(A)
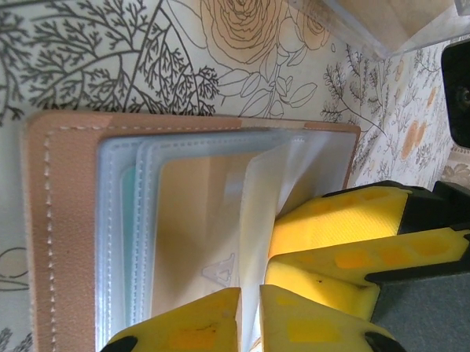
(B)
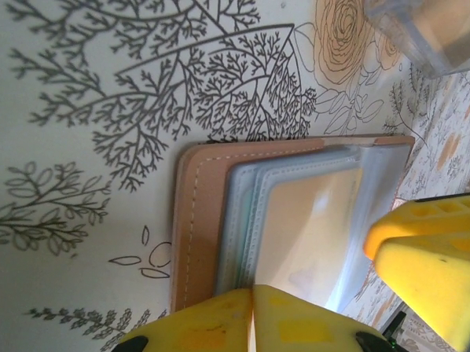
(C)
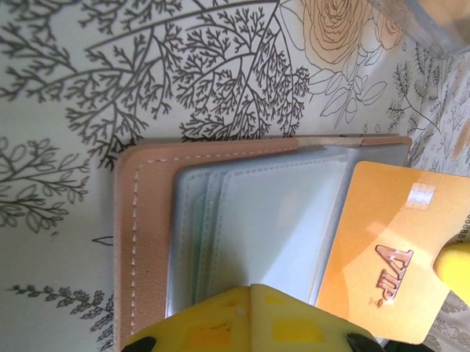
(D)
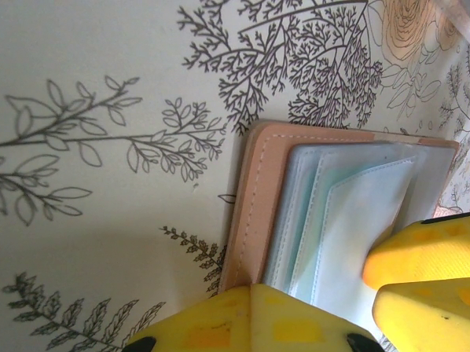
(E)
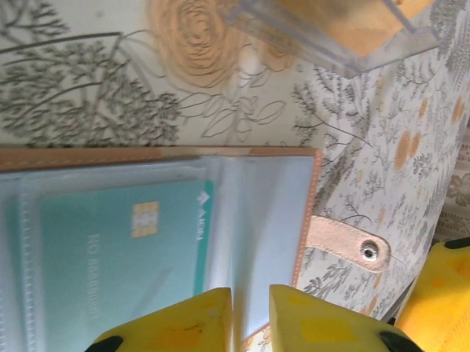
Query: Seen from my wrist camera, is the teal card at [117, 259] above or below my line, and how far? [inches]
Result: up by 0.4 in
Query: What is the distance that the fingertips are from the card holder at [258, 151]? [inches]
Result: roughly 2.6 in
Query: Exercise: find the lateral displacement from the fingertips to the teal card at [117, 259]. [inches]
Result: left by 1.7 in
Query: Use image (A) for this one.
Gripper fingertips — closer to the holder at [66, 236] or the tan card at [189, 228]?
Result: the tan card
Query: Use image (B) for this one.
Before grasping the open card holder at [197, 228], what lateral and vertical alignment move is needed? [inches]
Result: left by 0.5 in, then up by 1.1 in
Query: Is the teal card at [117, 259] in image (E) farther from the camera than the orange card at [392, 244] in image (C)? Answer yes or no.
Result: no
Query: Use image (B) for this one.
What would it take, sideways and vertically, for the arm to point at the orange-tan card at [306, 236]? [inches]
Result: right by 0.9 in, then up by 0.1 in
